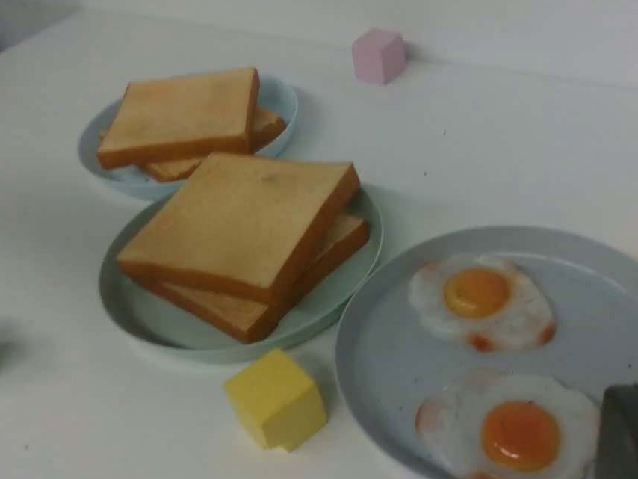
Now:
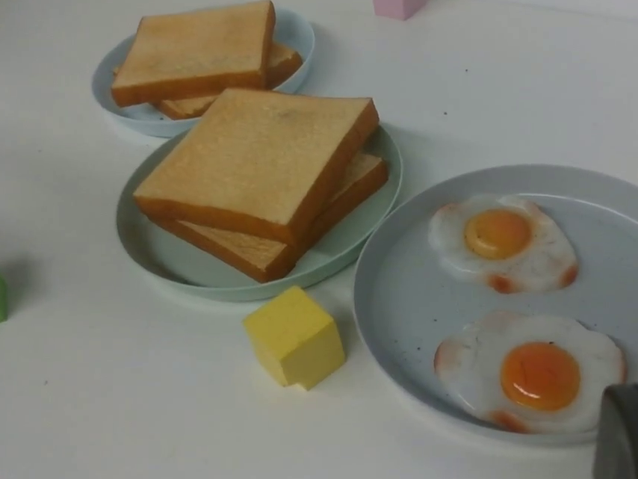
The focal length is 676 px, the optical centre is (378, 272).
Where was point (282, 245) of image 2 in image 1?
[264, 306]
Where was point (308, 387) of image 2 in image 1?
[290, 449]
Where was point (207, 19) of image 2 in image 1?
[193, 84]
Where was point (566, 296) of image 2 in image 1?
[544, 354]
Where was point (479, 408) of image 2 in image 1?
[460, 469]
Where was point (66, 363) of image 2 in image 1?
[46, 428]
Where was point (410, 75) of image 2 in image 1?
[390, 137]
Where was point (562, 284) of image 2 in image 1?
[540, 342]
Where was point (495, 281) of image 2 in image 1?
[475, 340]
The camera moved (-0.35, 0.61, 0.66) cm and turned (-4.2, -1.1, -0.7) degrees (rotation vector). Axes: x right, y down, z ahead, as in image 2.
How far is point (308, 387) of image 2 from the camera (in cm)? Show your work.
Match in image 1: (290, 449)
Lens distortion: small
Without the rotation = (290, 449) rotated by (4.2, 1.1, 0.7) degrees = (303, 396)
Parallax in y = 396 - 387 = 9 px, too small to triangulate
Estimated depth: about 34.8 cm
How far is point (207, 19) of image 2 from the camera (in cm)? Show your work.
Match in image 1: (193, 84)
Lens distortion: small
Without the rotation = (193, 84) rotated by (4.2, 1.1, 0.7) degrees = (205, 28)
Parallax in y = 28 - 19 = 9 px, too small to triangulate
Estimated depth: about 57.5 cm
